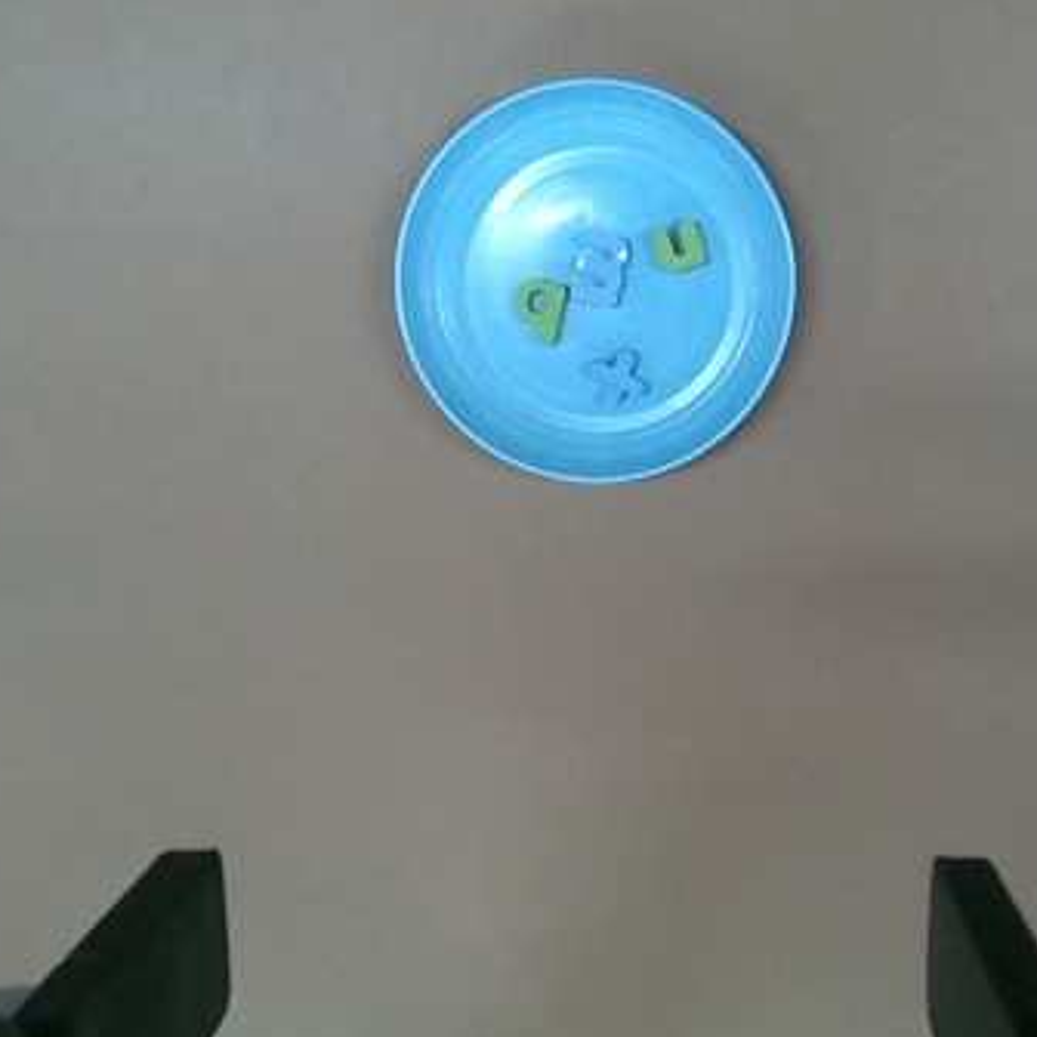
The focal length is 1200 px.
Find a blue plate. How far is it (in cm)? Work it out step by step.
Location: (597, 276)
Opposite edges: (396, 282), (794, 282)
Size in the image = 794 - 396 = 398 px
Actual size ≈ 19.9 cm
Depth = focal length · actual size / size in the image = 1200 · 19.9 / 398 = 60.0 cm
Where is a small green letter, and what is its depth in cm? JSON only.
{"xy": [541, 297], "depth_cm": 61.3}
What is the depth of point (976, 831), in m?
0.672
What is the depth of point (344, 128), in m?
0.605
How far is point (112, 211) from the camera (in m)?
0.616
